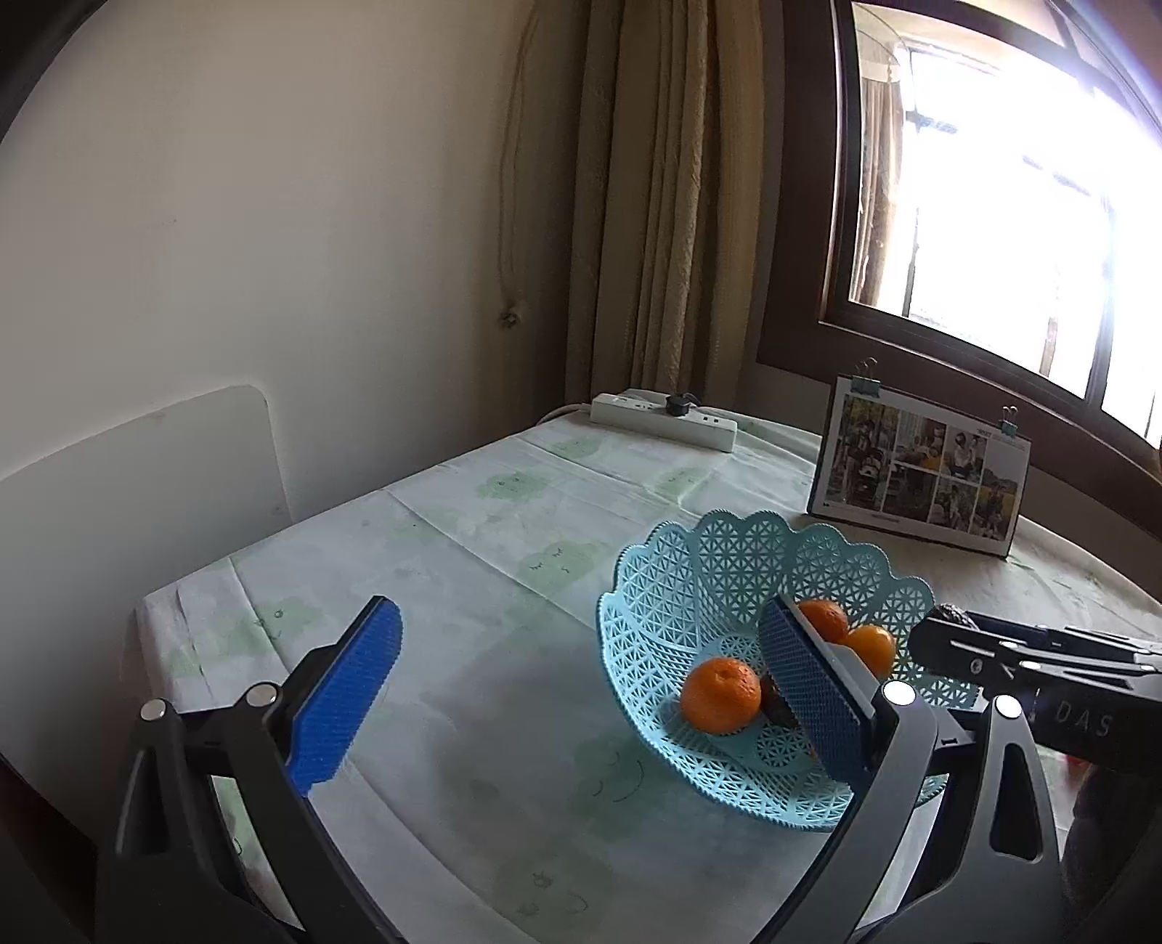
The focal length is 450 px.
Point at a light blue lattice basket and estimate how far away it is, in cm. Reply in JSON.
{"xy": [688, 595], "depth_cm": 26.0}
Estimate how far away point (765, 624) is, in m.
0.104
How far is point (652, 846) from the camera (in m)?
0.137
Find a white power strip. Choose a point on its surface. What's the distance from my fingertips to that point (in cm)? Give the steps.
Where the fingertips would meet: at (576, 593), depth ≈ 13.1 cm
White power strip: at (699, 428), depth ≈ 52.7 cm
Ahead = object depth - fingertip depth = 52.7 - 13.1 = 39.6 cm
Right of the fingertips ≈ 14.9 cm
Down from the fingertips ≈ -9.4 cm
Total distance = sqrt(ahead^2 + right^2 + down^2) = sqrt(39.6^2 + 14.9^2 + (-9.4)^2) = 43.3 cm
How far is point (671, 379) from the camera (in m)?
0.805
